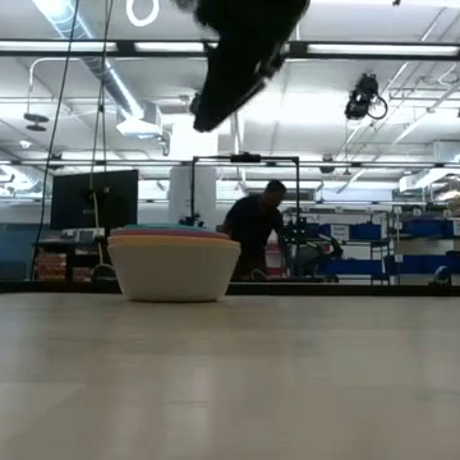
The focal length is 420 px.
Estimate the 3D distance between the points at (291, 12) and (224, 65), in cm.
7.2
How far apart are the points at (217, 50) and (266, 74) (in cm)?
14.2
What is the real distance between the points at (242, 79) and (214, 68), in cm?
2.6
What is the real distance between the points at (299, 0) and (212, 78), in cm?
9.6
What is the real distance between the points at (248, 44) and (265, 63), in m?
0.018
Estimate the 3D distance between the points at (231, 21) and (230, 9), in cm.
0.7
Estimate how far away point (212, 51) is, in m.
0.341
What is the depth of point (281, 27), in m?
0.356
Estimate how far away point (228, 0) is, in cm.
29.0
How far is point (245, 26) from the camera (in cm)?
29.1
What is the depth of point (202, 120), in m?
0.381
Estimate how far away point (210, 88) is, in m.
0.365
